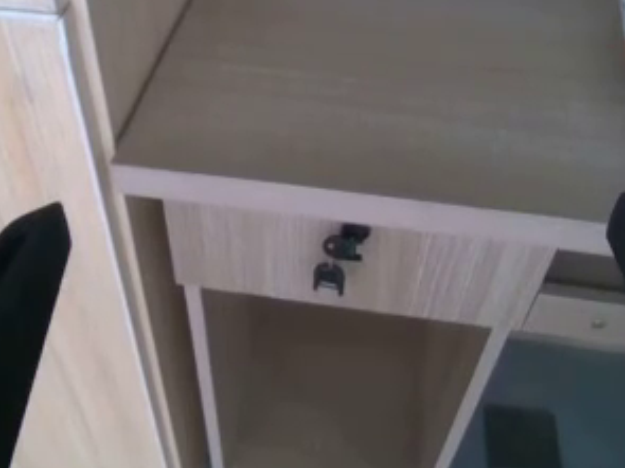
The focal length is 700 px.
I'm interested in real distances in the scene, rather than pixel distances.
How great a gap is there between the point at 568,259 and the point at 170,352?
15.14 inches

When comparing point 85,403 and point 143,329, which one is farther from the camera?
point 85,403

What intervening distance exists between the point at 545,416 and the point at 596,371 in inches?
5.05

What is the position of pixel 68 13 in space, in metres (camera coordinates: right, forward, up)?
(-0.143, 0.404, 0.128)

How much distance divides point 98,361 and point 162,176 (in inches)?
10.47

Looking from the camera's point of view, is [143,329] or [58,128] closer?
[58,128]

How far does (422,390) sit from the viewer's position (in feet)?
3.17

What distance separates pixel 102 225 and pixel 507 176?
29.4 cm

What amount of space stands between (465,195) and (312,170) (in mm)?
103

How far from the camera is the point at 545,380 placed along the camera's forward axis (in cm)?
114.0

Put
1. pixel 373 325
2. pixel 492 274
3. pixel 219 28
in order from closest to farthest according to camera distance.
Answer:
pixel 492 274 < pixel 219 28 < pixel 373 325

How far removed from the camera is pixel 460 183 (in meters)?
0.48

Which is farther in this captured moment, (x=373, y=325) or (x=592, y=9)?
(x=373, y=325)

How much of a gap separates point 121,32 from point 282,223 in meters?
0.17

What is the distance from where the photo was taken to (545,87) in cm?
55.6

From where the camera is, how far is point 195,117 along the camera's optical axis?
51.1 centimetres

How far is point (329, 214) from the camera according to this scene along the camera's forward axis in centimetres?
47.7

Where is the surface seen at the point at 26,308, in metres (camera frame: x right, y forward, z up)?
(-0.045, 0.106, -0.012)

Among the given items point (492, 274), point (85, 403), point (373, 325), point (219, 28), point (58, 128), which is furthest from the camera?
point (373, 325)

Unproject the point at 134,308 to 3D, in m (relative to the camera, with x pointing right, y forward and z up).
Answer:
(-0.155, 0.596, -0.066)

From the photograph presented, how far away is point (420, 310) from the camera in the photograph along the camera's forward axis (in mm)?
569

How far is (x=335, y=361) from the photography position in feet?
3.34

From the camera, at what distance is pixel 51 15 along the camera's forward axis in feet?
1.30
